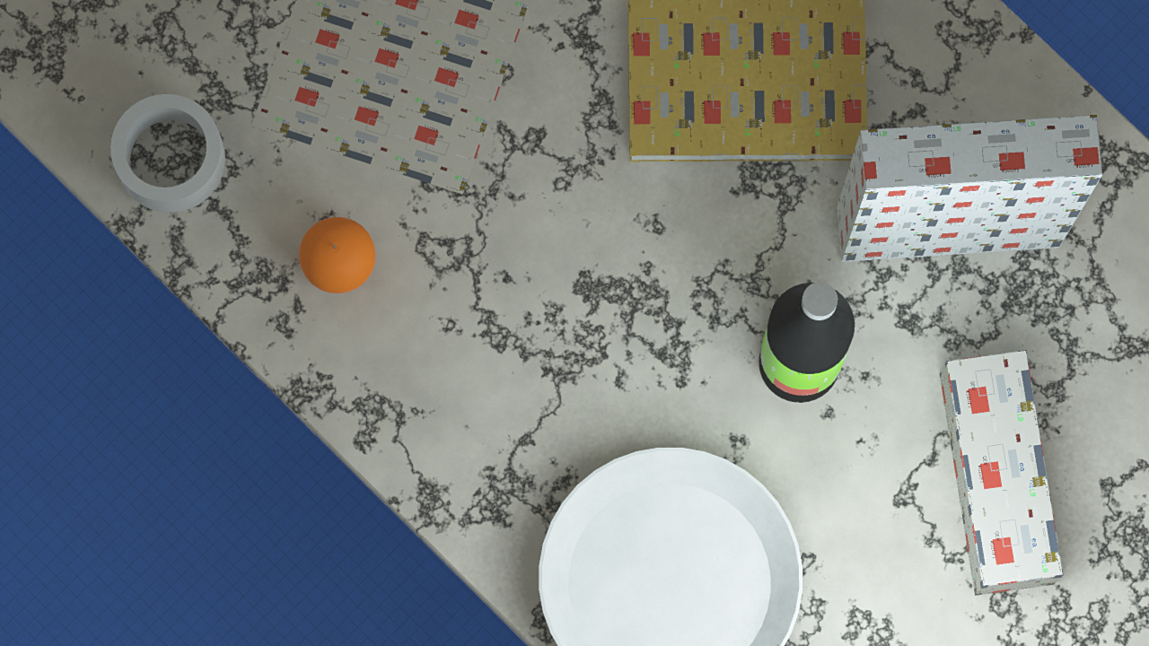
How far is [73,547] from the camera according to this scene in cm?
430.2

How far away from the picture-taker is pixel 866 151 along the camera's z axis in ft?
11.01

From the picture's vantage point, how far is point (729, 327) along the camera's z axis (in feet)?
11.92

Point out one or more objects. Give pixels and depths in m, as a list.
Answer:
- box (967, 187): 3.368 m
- bottle (806, 342): 3.407 m

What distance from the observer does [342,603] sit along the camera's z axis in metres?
4.29

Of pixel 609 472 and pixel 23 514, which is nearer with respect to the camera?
pixel 609 472

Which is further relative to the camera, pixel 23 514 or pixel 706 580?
pixel 23 514

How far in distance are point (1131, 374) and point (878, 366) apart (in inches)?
9.26

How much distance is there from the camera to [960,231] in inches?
139.50

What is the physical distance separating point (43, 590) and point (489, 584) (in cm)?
87.0

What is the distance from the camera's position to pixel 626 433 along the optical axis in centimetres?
361.5

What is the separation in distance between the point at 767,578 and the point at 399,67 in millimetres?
593

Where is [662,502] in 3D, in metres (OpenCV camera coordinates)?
(0.081, 0.166, 3.598)

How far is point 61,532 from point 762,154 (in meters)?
1.07

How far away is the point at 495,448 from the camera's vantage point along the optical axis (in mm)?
3612

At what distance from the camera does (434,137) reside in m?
3.67

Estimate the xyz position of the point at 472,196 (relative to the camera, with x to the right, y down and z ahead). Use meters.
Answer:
(-0.095, -0.119, 3.657)
